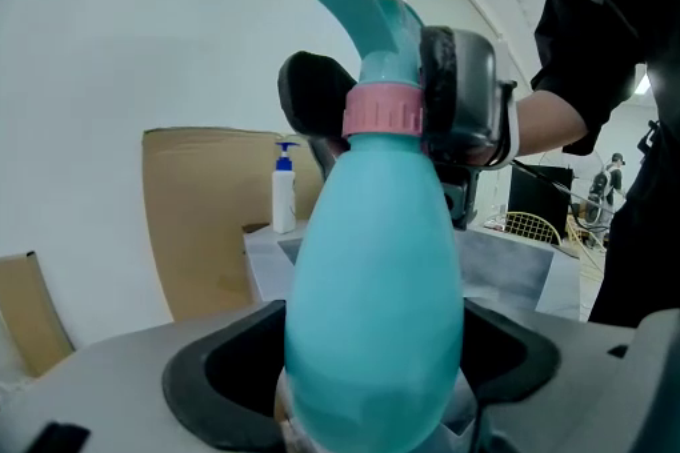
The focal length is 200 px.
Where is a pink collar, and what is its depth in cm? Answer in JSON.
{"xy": [383, 112], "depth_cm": 5.9}
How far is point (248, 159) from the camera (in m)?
0.390
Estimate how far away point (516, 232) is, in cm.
111.8
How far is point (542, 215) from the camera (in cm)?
102.2
